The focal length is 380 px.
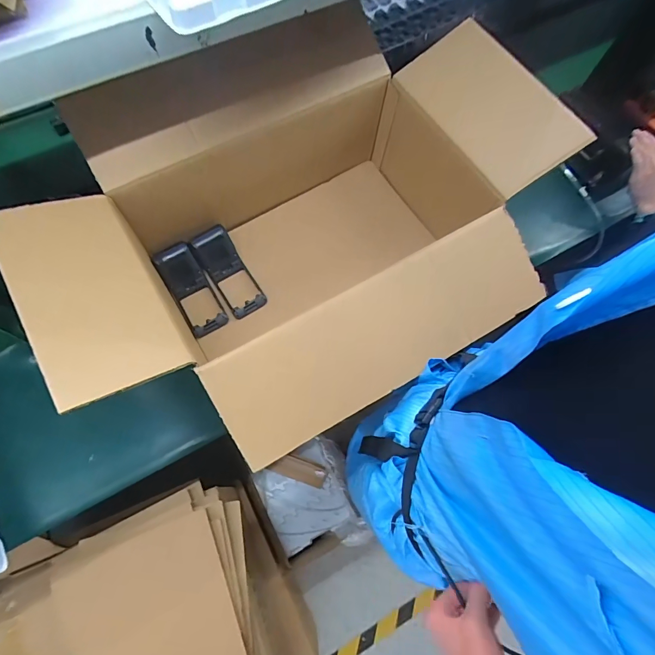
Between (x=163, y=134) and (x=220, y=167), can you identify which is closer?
(x=163, y=134)

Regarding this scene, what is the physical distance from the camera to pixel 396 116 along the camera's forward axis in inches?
27.35

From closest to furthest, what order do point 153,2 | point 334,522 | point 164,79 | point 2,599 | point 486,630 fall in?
point 486,630
point 153,2
point 164,79
point 2,599
point 334,522

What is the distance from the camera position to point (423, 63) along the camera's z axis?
2.139 ft

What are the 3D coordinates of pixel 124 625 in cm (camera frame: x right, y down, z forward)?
(-38.2, 56.1, 66.7)

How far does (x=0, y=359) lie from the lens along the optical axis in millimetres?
718

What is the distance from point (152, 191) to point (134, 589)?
74.2cm

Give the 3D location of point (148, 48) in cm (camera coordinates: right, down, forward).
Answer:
(-21.5, -33.3, 45.5)

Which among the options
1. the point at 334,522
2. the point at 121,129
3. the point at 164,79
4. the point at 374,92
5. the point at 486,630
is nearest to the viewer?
the point at 486,630

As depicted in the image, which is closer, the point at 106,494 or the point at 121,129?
the point at 121,129

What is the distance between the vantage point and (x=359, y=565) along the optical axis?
50.63 inches

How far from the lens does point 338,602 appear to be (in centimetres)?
123.0

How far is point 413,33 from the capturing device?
1.07 meters

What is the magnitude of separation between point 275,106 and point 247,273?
296mm

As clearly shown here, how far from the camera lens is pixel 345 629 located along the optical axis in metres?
1.20

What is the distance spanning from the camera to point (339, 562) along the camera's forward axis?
1.28 metres

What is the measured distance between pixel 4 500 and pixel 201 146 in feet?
2.32

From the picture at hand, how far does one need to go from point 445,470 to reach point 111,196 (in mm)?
599

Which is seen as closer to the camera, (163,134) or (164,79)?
(164,79)

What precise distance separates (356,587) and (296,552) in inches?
15.22

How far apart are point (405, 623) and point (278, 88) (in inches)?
59.87

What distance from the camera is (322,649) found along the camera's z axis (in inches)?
45.62

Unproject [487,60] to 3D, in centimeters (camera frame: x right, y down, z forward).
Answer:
(25.6, -43.1, 64.5)
